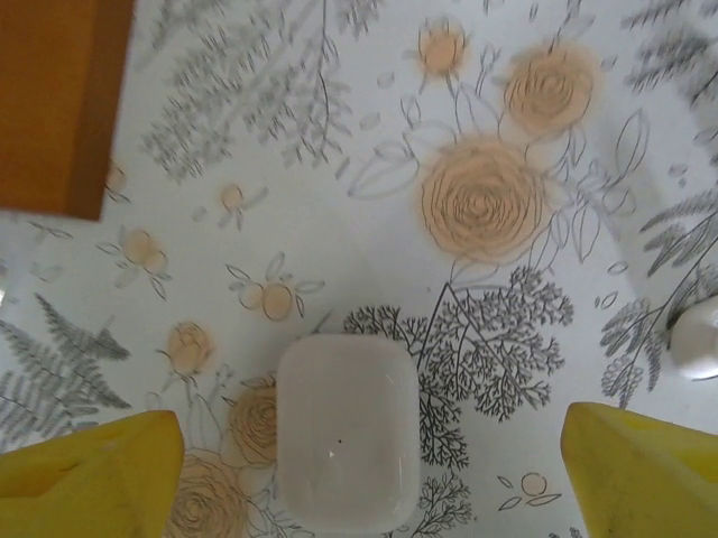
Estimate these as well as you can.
> Tell me which of pixel (666, 42) and pixel (104, 266) is more distant from the lens.
Pixel (104, 266)
> Estimate depth: pixel (134, 315). In cm, please.
16.7 cm
> How far does pixel (380, 311) lie from the point of view of this shot? In cm, please.
14.8 cm
> Figure out whether pixel (65, 230) or pixel (690, 327) is nearer the camera.
Pixel (690, 327)
> Pixel (91, 337) is less than 7.5 cm from camera, true? True or false?
False
> Measure the straight-line distance from pixel (380, 311) to pixel (690, 327). In cm, please.
9.0 cm
> What's the straight distance from pixel (666, 42) over to pixel (91, 337)? In cm, please.
22.7 cm
